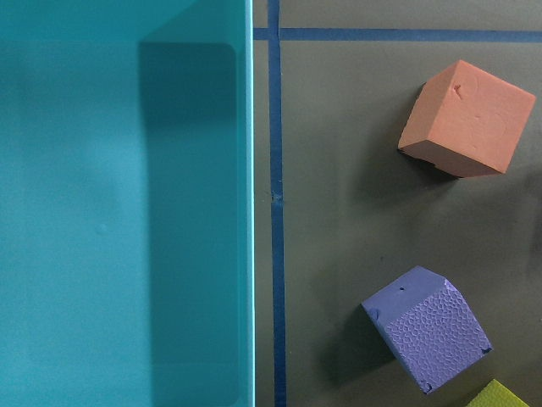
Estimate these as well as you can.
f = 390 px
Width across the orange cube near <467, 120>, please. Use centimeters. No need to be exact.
8 centimeters
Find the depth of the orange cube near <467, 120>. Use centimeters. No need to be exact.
28 centimeters
